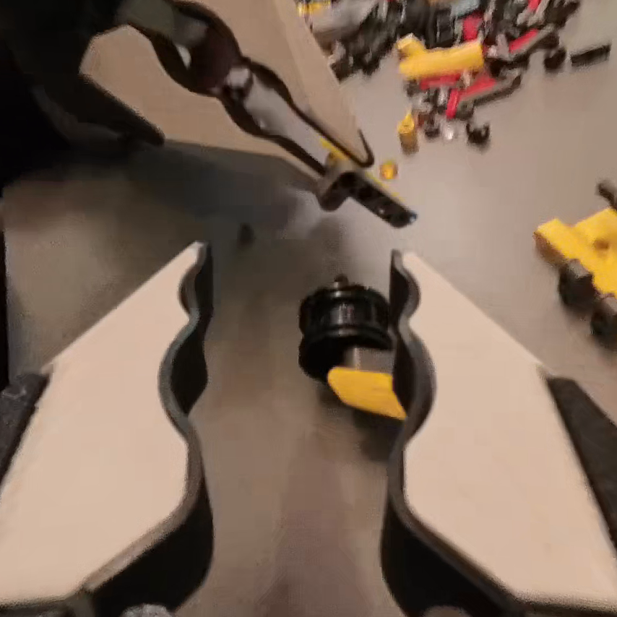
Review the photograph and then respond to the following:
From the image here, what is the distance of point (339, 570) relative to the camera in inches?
6.43

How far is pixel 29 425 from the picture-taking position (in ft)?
0.273

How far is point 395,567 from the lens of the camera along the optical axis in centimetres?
8.0

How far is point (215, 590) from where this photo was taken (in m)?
0.170

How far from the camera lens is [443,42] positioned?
28.6 centimetres

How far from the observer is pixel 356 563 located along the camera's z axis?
0.535ft

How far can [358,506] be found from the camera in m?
0.172

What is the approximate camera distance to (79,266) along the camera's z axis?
278 millimetres

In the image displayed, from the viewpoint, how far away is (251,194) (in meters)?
0.272
